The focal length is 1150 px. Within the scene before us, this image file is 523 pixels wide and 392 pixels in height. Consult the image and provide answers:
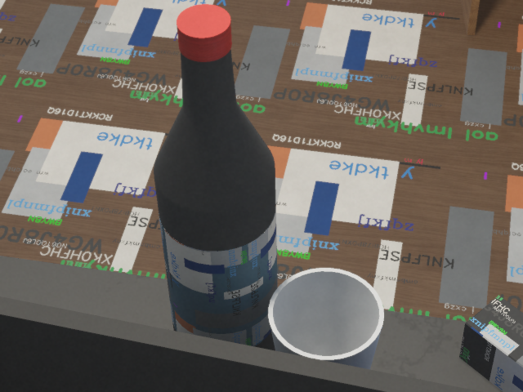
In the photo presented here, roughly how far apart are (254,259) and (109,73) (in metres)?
1.389

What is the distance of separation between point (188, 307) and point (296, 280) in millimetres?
75

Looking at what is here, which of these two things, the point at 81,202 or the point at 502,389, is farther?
the point at 81,202

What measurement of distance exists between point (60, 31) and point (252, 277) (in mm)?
1504

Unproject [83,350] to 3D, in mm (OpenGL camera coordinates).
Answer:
(-113, -98, -734)

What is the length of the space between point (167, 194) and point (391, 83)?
1.382 meters

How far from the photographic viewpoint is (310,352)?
0.821m

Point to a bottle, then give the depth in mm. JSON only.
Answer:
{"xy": [216, 196], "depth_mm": 691}

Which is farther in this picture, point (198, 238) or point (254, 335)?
point (254, 335)

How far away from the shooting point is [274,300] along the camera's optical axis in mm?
756

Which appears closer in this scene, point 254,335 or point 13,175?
point 254,335

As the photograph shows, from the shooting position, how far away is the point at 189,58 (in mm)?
641

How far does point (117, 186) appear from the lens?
6.172 ft

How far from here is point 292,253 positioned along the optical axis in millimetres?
1774

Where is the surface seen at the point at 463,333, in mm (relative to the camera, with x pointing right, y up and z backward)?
(144, -98, -821)

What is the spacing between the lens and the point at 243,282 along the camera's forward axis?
29.50 inches

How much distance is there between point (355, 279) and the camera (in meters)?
0.768

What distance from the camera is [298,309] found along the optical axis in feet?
2.588
